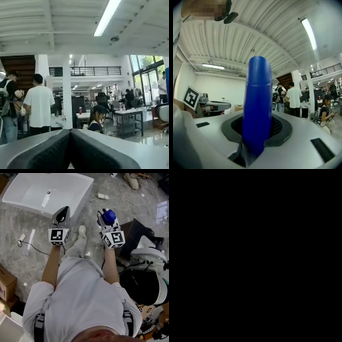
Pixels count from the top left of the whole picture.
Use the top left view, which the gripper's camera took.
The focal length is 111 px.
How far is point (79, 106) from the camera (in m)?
3.184
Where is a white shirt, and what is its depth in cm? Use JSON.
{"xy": [37, 106], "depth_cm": 175.8}
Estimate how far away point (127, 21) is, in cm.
236.9
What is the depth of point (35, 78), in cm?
197.7
